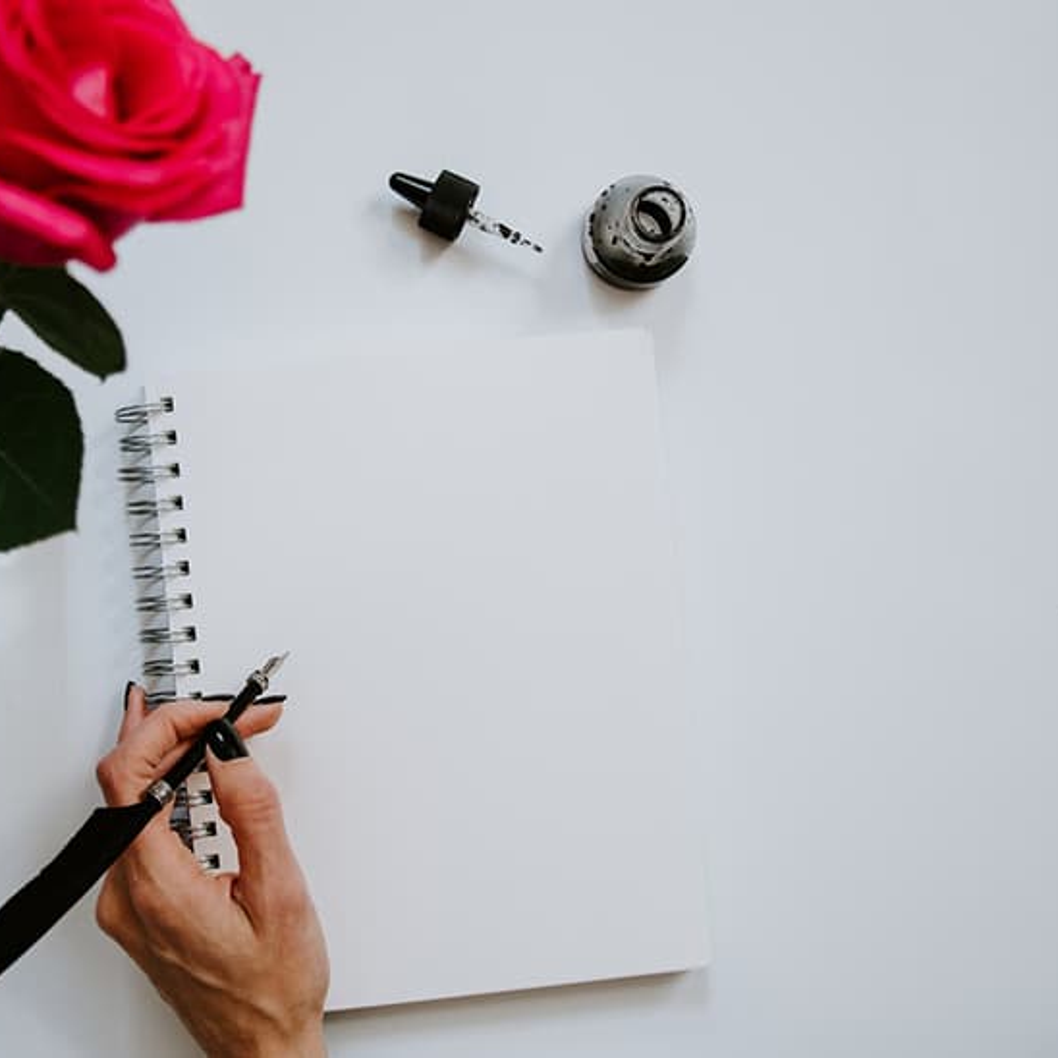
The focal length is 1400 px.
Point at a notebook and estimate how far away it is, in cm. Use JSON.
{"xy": [437, 645], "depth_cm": 49.9}
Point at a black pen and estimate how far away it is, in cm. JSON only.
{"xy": [217, 734], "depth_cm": 46.4}
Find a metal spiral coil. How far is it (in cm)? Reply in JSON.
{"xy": [159, 585], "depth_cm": 50.1}
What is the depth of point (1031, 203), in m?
0.538
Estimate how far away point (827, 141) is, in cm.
53.1
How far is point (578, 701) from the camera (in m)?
0.504
